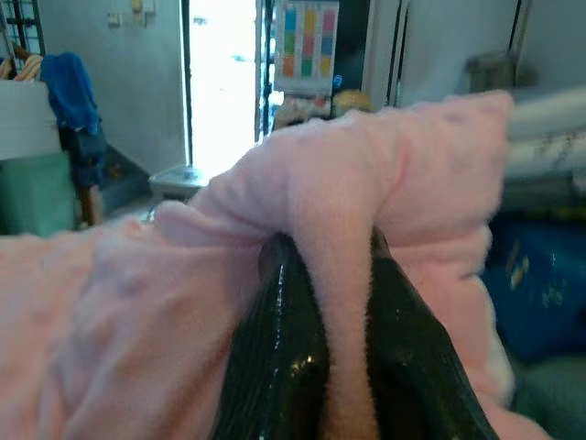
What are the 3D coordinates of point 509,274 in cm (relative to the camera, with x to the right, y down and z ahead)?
(53.0, 14.3, 91.6)

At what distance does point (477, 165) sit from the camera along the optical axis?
121 mm

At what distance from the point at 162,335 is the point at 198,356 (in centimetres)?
1.2

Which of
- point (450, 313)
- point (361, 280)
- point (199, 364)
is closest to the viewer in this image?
point (361, 280)

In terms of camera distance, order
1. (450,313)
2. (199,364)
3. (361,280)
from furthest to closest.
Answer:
(450,313) > (199,364) > (361,280)

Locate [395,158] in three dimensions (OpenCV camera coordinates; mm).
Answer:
(29, -16, 106)

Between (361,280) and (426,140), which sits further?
(426,140)

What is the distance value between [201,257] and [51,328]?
6.8cm

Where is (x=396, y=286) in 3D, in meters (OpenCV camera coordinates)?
(0.018, 0.012, 0.065)

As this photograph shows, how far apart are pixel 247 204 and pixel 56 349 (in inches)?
3.19

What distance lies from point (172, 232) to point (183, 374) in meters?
0.046

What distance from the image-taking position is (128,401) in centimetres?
9.1

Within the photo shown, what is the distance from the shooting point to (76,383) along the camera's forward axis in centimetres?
10.6

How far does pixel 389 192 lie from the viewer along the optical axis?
103mm

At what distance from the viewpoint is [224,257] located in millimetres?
109

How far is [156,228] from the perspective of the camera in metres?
0.127

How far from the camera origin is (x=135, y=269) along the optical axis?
115mm

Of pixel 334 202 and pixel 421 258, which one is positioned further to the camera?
pixel 421 258

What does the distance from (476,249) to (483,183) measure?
0.071ft

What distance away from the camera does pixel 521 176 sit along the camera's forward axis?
84.0 centimetres

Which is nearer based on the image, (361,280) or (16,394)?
(361,280)

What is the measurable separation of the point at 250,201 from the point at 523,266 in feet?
3.118

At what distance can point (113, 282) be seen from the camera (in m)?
0.117
